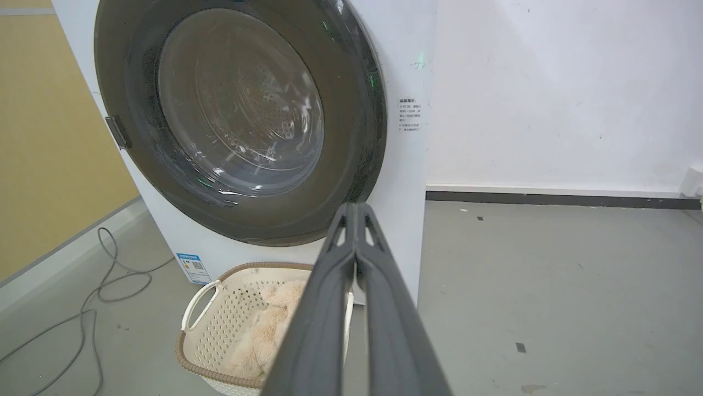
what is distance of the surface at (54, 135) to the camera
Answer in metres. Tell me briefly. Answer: 0.840 m.
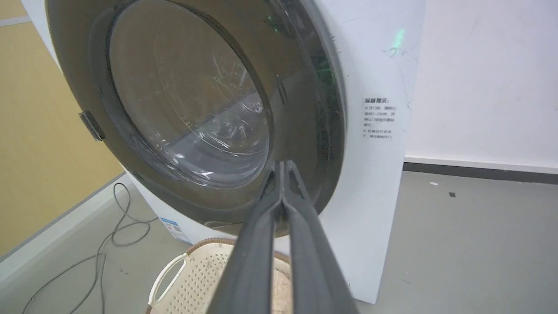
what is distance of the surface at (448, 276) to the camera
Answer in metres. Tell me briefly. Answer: 0.500 m.
